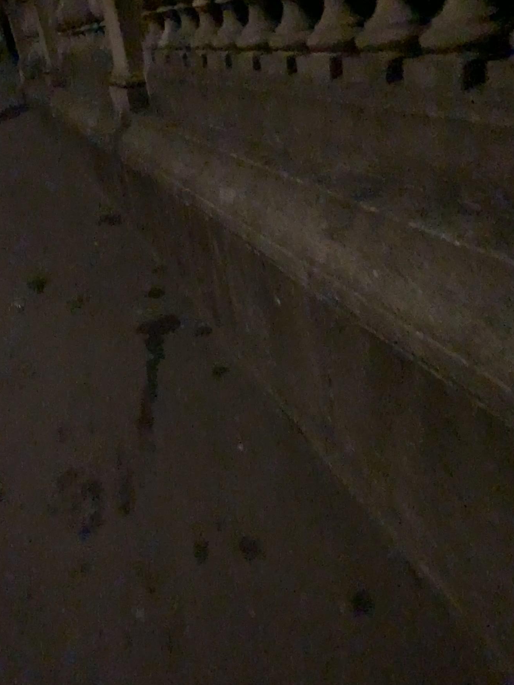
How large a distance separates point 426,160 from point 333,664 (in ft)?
3.45

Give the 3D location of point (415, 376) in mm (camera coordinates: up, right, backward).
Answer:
(-63, 294, -1147)

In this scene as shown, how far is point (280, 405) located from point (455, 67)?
113 cm

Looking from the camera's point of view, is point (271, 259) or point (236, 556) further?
point (271, 259)

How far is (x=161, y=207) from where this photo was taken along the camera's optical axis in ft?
8.95

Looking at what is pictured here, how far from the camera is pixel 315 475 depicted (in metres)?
1.75

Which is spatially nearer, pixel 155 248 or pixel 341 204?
pixel 341 204

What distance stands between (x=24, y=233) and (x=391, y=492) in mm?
3227

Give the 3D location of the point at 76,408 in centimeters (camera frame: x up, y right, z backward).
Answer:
(-23, -64, -219)

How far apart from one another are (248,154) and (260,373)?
0.71 metres

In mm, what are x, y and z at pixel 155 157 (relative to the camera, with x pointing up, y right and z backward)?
(799, -439, -2679)

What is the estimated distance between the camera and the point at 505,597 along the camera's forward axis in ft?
3.62

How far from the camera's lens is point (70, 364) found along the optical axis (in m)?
2.46

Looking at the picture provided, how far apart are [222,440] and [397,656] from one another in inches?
33.4

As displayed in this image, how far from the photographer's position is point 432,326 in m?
1.07

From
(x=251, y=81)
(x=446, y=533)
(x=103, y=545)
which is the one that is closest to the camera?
(x=446, y=533)

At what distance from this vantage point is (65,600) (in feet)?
4.96

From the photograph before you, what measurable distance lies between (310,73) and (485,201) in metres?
0.76

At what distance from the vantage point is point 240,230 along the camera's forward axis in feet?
6.07

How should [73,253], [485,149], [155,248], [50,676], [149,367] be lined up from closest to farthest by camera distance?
[485,149] → [50,676] → [149,367] → [155,248] → [73,253]

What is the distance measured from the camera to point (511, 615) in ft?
3.63

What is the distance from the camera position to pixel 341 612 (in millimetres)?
1373

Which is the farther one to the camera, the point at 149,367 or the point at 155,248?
the point at 155,248
